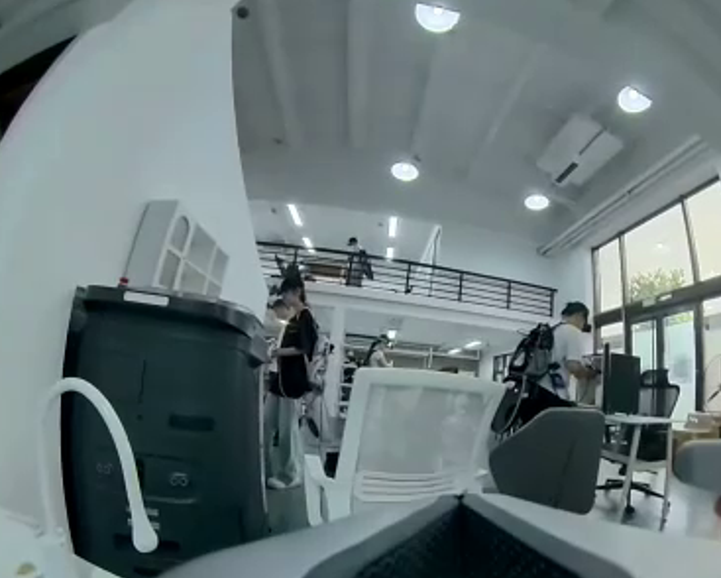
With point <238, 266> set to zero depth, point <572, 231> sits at 151 centimetres.
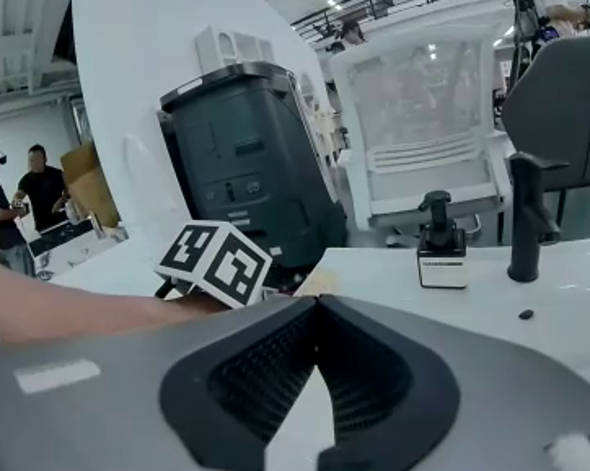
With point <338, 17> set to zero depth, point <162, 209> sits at -315 centimetres.
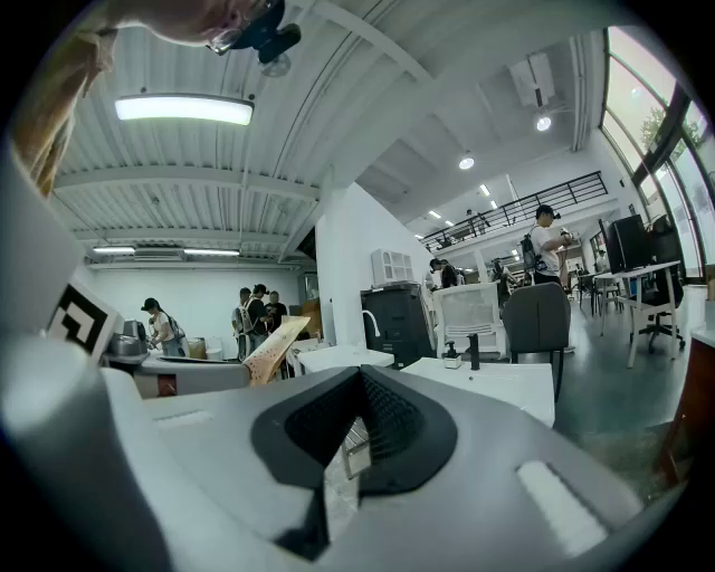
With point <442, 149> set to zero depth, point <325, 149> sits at -256 centimetres.
